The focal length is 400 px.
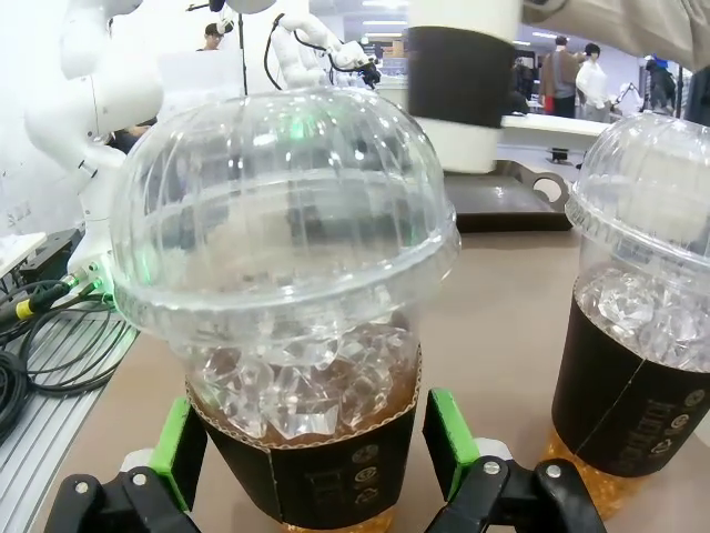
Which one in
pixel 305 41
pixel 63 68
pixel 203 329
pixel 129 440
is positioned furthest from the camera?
pixel 305 41

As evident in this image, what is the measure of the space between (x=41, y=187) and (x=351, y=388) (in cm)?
316.8

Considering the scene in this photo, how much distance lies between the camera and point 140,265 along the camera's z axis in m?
0.07

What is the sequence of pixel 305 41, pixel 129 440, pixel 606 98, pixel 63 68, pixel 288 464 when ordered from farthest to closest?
pixel 606 98, pixel 305 41, pixel 63 68, pixel 129 440, pixel 288 464

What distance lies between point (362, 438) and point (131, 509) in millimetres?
60

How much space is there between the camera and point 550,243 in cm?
42.9

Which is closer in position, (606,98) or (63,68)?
(63,68)

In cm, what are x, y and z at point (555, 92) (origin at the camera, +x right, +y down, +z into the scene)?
(262.2, -240.9, 444.4)

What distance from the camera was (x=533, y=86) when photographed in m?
5.23

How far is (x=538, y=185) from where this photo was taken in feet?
1.93

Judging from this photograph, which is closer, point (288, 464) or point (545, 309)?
point (288, 464)

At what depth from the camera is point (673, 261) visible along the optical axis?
0.251 feet

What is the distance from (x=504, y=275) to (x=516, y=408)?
0.568ft

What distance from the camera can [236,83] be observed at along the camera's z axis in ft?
6.99

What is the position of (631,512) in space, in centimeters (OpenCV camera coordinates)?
(14.1, 12.0, 14.4)

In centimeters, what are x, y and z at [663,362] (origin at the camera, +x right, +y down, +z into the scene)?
(9.1, 2.5, 9.2)

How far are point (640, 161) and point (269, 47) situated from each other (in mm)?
2346

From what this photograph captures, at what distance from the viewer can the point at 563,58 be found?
416.5 centimetres

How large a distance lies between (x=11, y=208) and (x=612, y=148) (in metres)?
3.08

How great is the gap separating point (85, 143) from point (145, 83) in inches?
5.43

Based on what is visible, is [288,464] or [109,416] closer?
[288,464]

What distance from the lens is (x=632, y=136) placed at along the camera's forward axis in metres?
0.10

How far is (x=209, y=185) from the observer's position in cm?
7.1
